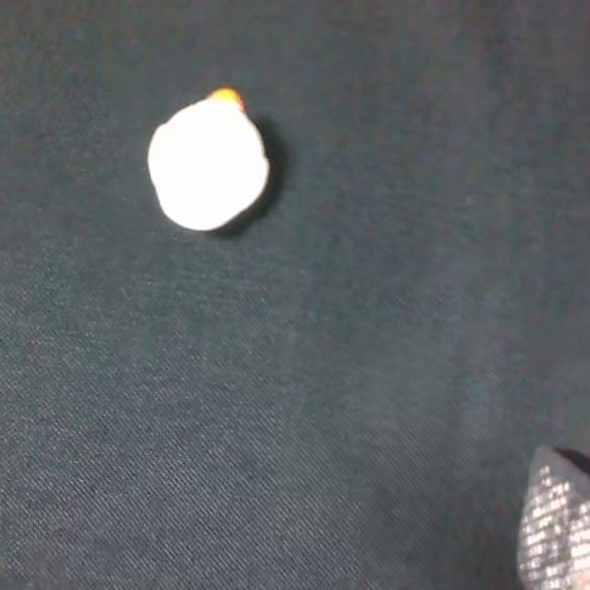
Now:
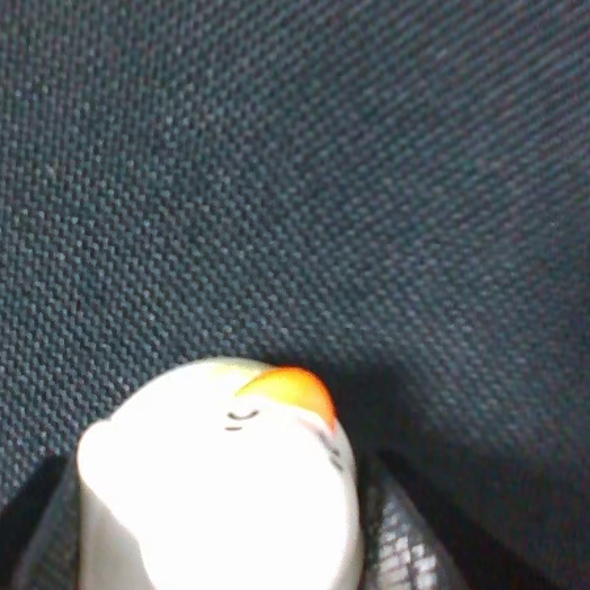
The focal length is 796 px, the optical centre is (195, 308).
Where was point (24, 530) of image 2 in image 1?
on the gripper
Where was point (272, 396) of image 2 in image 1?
[226, 103]
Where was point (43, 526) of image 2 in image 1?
on the gripper
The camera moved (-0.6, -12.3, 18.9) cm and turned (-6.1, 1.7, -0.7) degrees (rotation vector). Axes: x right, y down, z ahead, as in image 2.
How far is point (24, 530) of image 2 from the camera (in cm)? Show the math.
Match in image 1: it moves with the camera, so can't triangulate
Depth by eye: about 9.5 cm
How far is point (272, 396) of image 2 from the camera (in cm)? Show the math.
Match in image 1: (226, 103)
Lens distortion: small
Without the rotation = (226, 103) rotated by (6.1, -1.7, 0.7) degrees = (206, 10)
Parallax in y = 10 - 396 = -386 px
Pixels from centre = 10 - 308 = -298 px
Depth = (focal length * move down - pixels from centre * move ahead) / parallax = (796 * (-12.3) - (-298) * 18.9) / (-386) = (-9790.8 - (-5632.2)) / (-386) = -4158.6 / (-386) = 10.8 cm
